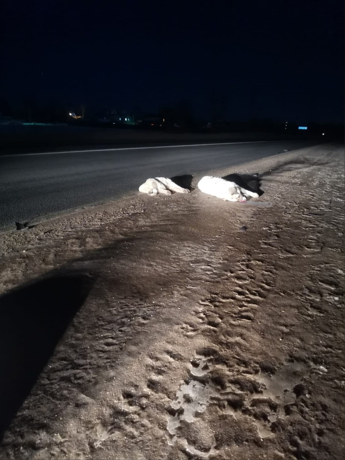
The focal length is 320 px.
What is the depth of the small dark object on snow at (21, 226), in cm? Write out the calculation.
Endpoints: (14, 223), (29, 223)
Actual size ≈ 26.1 cm
Size in pixels = 29 - 14 = 15 px
Depth = focal length · actual size / size in pixels = 320 · 26.1 / 15 = 556.8 cm
